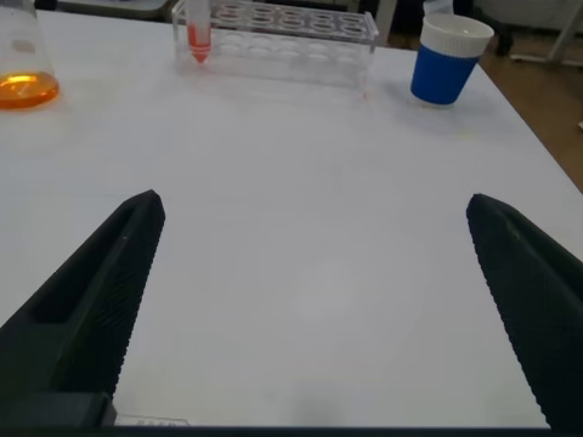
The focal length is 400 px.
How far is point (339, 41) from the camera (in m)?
0.49
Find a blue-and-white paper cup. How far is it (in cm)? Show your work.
Pixel: (454, 35)
Opposite edges: (418, 54), (474, 65)
Size in pixels = √((474 - 418)² + (65 - 54)²) = 57 px
True size ≈ 6.3 cm
Depth = focal length · true size / size in pixels = 400 · 6.3 / 57 = 44.2 cm
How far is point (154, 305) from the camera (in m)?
0.26
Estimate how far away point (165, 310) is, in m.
0.26
